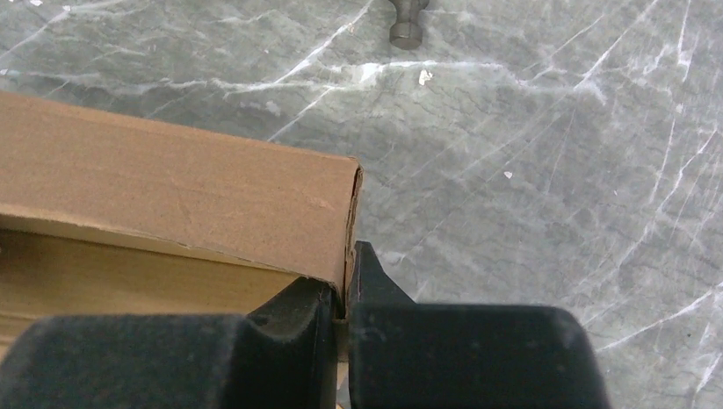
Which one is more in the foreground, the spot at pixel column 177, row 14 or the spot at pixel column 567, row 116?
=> the spot at pixel column 177, row 14
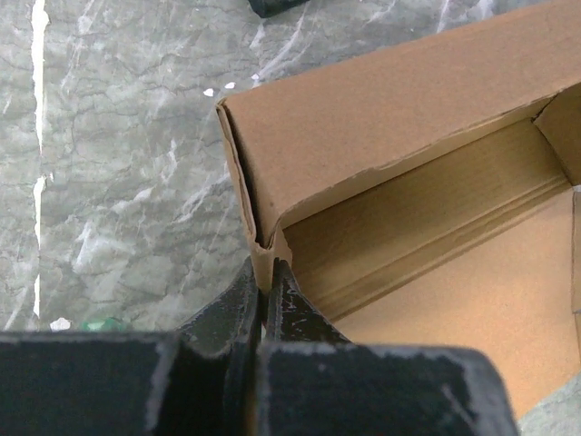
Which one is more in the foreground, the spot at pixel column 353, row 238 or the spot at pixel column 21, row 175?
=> the spot at pixel column 21, row 175
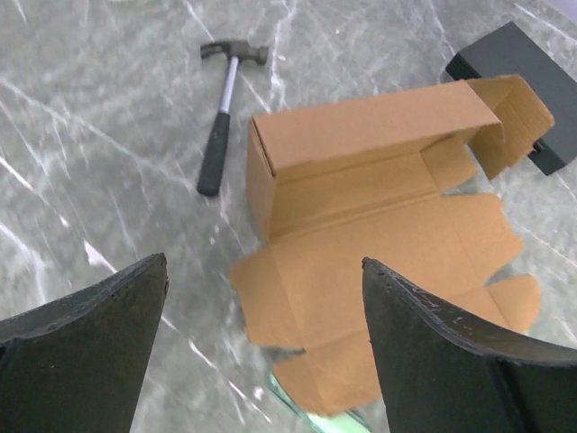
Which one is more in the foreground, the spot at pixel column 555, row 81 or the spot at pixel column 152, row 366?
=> the spot at pixel column 152, row 366
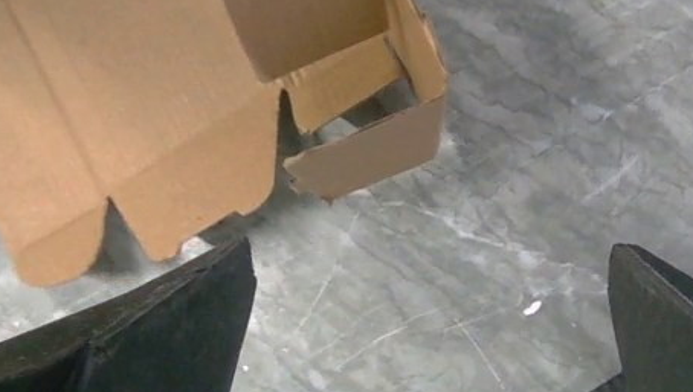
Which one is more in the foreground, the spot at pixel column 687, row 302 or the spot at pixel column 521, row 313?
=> the spot at pixel column 687, row 302
